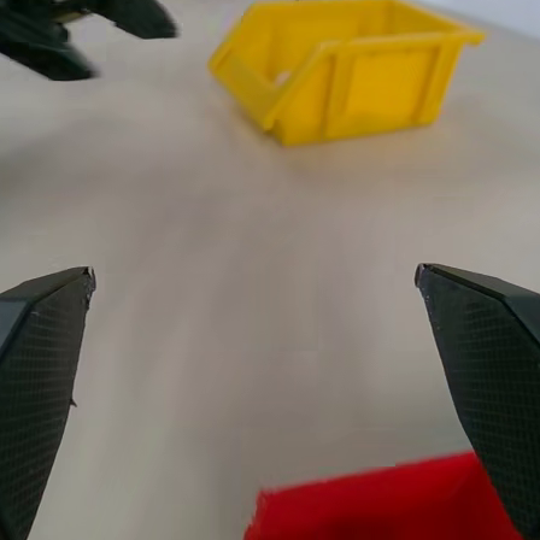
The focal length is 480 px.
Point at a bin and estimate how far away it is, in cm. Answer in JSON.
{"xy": [348, 62], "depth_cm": 32.9}
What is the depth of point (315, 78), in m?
0.329
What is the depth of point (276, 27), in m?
0.411
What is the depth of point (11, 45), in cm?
26.8
